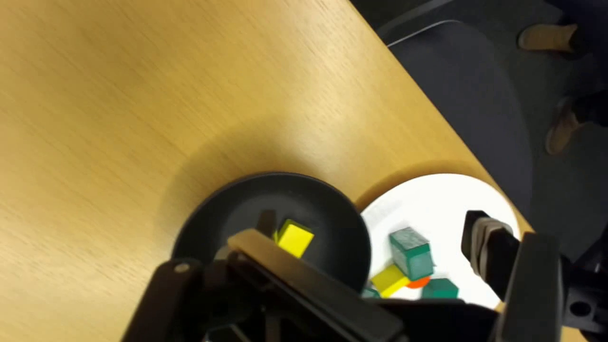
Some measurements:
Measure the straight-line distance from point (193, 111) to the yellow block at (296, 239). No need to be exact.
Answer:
15 centimeters.
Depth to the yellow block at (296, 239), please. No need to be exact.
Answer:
33 centimeters.
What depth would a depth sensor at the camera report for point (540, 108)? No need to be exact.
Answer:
139 centimeters.
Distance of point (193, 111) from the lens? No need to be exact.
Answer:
31 centimeters.
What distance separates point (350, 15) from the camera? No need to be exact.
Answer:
32 centimeters.
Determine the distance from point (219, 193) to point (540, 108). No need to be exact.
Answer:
152 centimeters.
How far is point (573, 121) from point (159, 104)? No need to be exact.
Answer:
156 centimeters.
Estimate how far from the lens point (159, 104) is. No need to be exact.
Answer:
30 centimeters.
